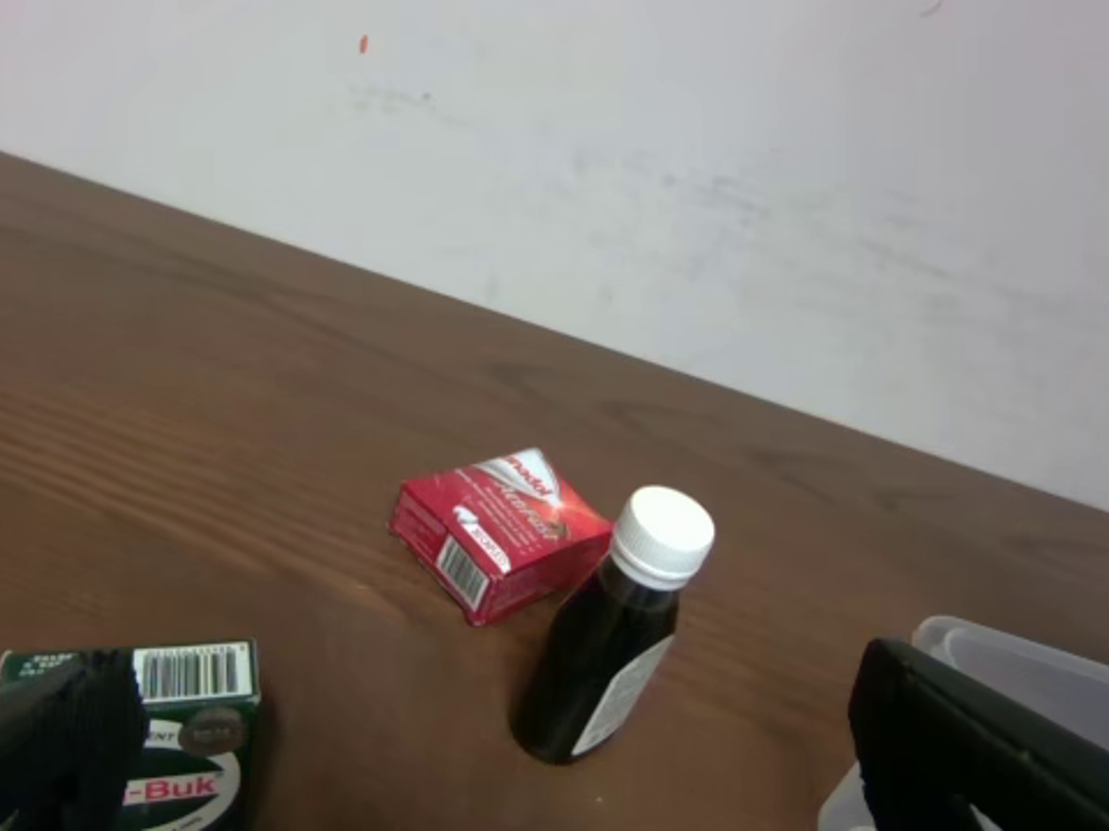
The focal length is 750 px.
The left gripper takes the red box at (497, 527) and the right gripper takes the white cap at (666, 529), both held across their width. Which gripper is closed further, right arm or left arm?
right arm
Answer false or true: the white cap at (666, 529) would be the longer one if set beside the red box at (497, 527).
false
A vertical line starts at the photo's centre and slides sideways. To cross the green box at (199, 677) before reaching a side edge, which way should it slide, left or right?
left
